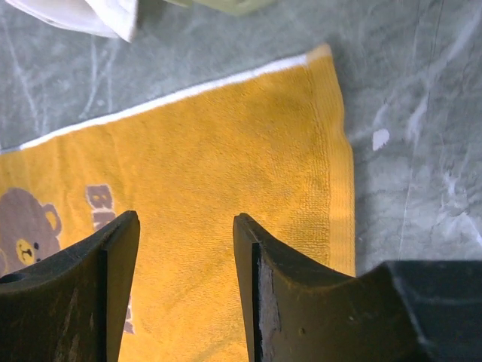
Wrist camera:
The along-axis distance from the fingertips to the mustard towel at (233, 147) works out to 7.1 cm.
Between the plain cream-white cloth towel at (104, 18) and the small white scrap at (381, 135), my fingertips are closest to the small white scrap.
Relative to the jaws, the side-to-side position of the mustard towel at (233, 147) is 2.8 cm to the right.
